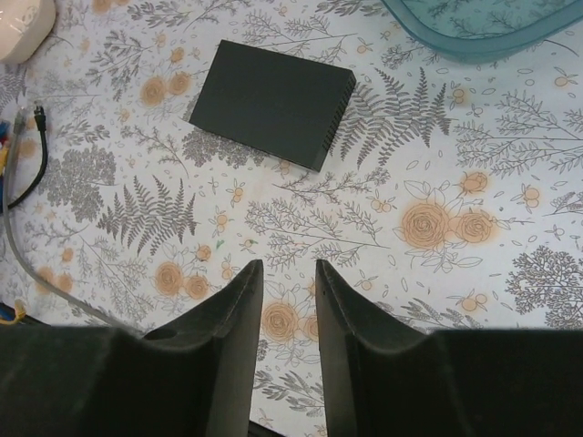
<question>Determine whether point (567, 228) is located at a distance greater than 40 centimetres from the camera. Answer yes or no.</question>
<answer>no</answer>
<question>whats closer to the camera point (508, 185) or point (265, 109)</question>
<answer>point (508, 185)</answer>
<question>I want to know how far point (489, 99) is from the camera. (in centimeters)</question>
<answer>31.5 centimetres</answer>
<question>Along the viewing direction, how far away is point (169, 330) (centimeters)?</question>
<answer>7.7 centimetres</answer>
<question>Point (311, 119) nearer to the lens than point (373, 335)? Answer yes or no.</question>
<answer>no</answer>
